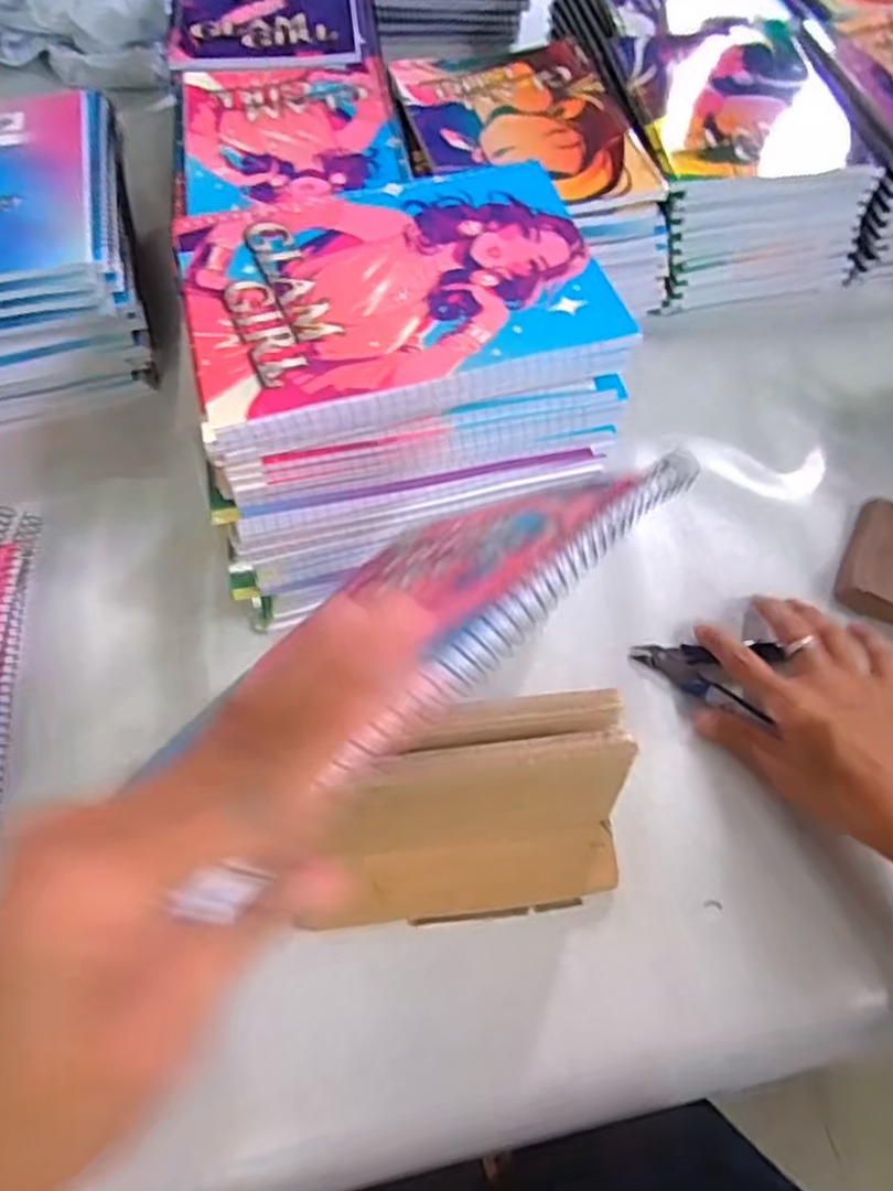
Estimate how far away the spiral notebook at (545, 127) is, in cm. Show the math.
Edge pixels: (390, 66), (664, 198)
Real size ≈ 21.9 cm
Size in the image = √((664 - 390)² + (198 - 66)²) = 304 px
Focal length ≈ 760 px
Distance = focal length × real size / size in the image = 760 × 21.9 / 304 = 54.8 cm
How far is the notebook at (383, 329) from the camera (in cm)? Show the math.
Edge pixels: (196, 385), (628, 308)
Real size ≈ 21.5 cm
Size in the image = √((628 - 196)² + (385 - 308)²) = 439 px
Distance = focal length × real size / size in the image = 760 × 21.5 / 439 = 37.2 cm
